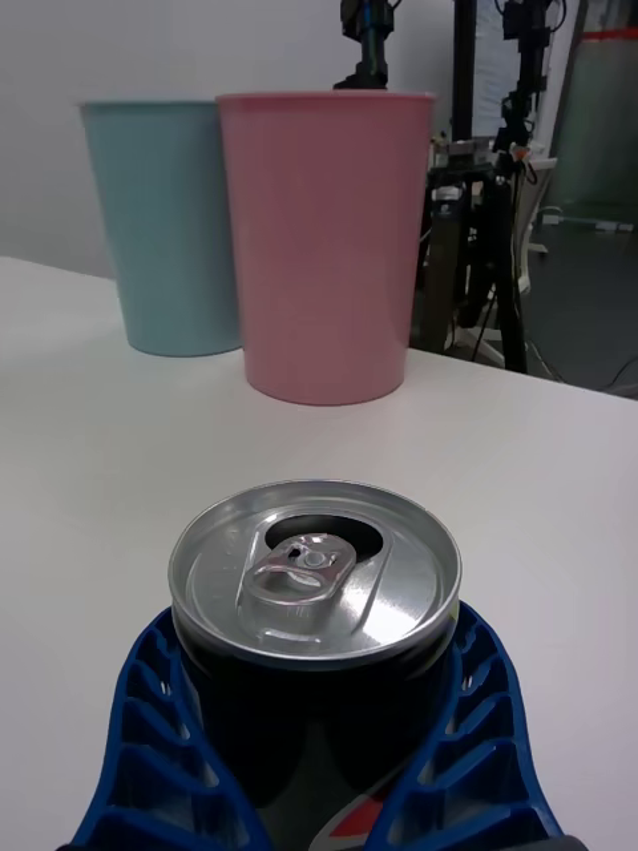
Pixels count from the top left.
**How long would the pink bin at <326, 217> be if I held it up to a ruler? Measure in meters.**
0.215 m

